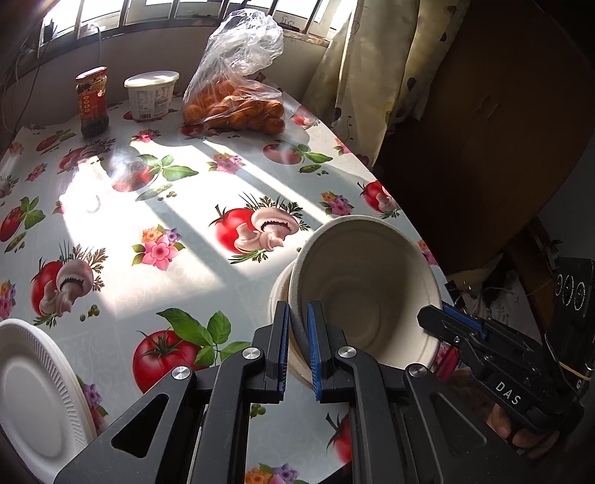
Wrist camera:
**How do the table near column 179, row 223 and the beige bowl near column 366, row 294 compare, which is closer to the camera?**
the beige bowl

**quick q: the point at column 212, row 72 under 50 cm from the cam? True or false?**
true

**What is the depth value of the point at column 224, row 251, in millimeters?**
roughly 232 mm

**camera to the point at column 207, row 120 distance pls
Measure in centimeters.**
roughly 34.7 cm

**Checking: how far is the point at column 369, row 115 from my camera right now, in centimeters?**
roughly 50.9 cm

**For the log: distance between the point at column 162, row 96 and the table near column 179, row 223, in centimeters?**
roughly 31.2 cm

